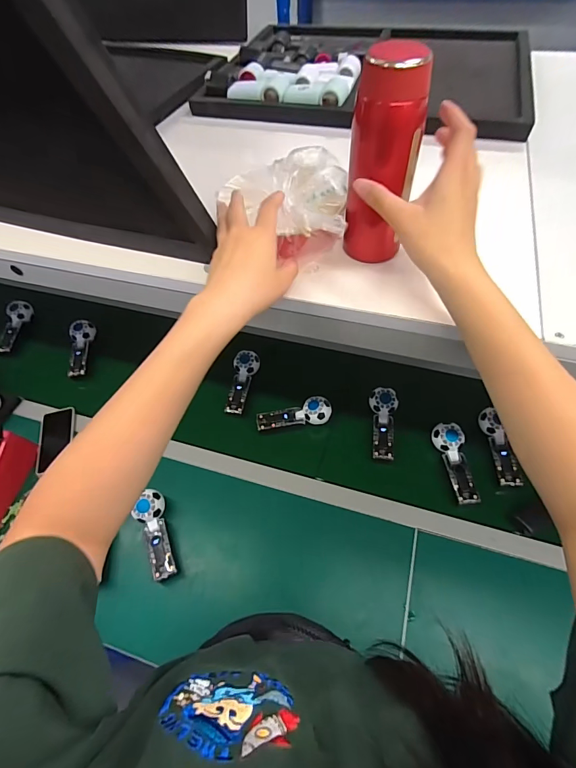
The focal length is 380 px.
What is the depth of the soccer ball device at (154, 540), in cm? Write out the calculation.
Opposite edges: (145, 489), (161, 582)
True size ≈ 18.4 cm
Apparent size = √((161 - 145)² + (582 - 489)²) = 94 px
Depth = focal length × true size / apparent size = 380 × 18.4 / 94 = 74.4 cm
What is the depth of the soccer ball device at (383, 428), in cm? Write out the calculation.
Opposite edges: (383, 387), (383, 460)
True size ≈ 16.3 cm
Apparent size = 460 - 387 = 73 px
Depth = focal length × true size / apparent size = 380 × 16.3 / 73 = 84.8 cm
